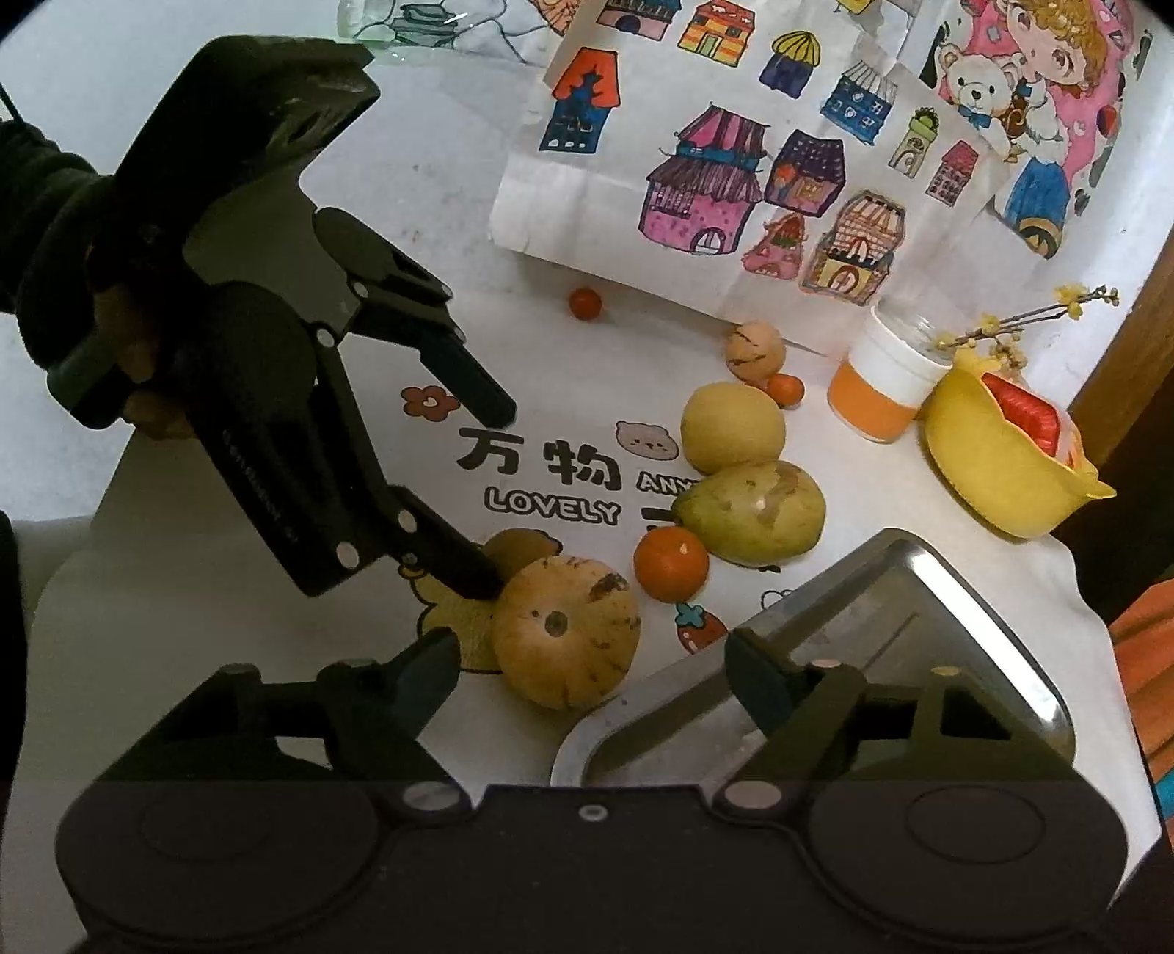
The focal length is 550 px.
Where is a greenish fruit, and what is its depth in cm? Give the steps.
Pixel: (756, 514)
Endpoints: (734, 466), (767, 564)
Size in pixels = √((767 − 734)² + (564 − 466)²) = 103 px
Real size ≈ 4.9 cm
Distance from the camera = focal length × real size ÷ size in pixels = 550 × 4.9 ÷ 103 = 26.2 cm
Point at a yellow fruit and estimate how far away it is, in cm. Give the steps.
Pixel: (731, 422)
Endpoints: (681, 435), (781, 413)
Size in pixels = √((781 − 681)² + (435 − 413)²) = 102 px
Real size ≈ 5.8 cm
Distance from the camera = focal length × real size ÷ size in pixels = 550 × 5.8 ÷ 102 = 31.3 cm
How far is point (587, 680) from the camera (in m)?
0.164
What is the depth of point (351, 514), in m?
0.138
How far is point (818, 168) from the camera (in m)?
0.314
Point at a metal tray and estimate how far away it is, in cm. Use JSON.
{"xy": [890, 610], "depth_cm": 28.4}
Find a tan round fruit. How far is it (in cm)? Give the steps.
Pixel: (564, 634)
Endpoints: (550, 708), (579, 558)
Size in pixels = √((579 − 550)² + (708 − 558)²) = 153 px
Real size ≈ 5.0 cm
Distance from the camera = focal length × real size ÷ size in pixels = 550 × 5.0 ÷ 153 = 18.0 cm
